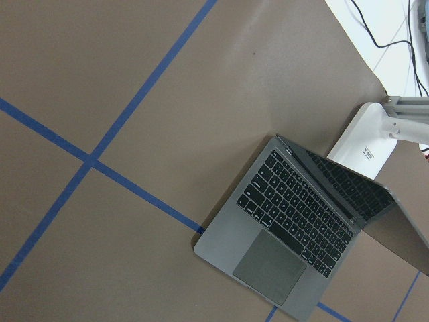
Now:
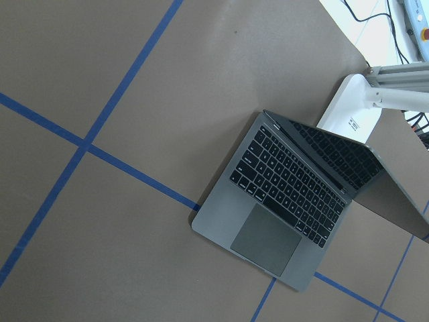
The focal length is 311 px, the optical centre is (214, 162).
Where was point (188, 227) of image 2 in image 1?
[191, 250]
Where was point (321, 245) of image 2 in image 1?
[326, 275]
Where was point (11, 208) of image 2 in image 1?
[10, 221]
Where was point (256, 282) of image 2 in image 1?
[256, 310]
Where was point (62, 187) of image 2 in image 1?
[63, 203]
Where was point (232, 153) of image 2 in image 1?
[241, 176]
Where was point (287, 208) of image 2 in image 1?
[293, 235]
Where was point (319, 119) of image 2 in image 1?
[332, 146]
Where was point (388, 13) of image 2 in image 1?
[409, 40]
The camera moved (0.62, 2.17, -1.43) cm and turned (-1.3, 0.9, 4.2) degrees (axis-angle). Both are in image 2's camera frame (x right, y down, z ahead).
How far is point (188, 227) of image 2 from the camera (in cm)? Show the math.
Same point in image 1: (191, 250)
Lens distortion: small
Without the rotation = (191, 250) rotated by (1.3, -0.9, -4.2) degrees = (192, 244)
Shift in y = 244 - 227 = 17 px
Pixels from centre = 244 - 162 = 82 px
Depth = (focal length * move down - pixels from centre * move ahead) / shift = (311 * 2.17 - 82 * (-1.43)) / 17 = (674.87 - (-117.26)) / 17 = 792.13 / 17 = 46.6 cm
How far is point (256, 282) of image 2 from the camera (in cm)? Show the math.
Same point in image 1: (256, 310)
Lens distortion: small
Without the rotation = (256, 310) rotated by (1.3, -0.9, -4.2) degrees = (261, 298)
Shift in y = 298 - 282 = 16 px
Pixels from centre = 298 - 162 = 136 px
Depth = (focal length * move down - pixels from centre * move ahead) / shift = (311 * 2.17 - 136 * (-1.43)) / 16 = (674.87 - (-194.48)) / 16 = 869.35 / 16 = 54.3 cm
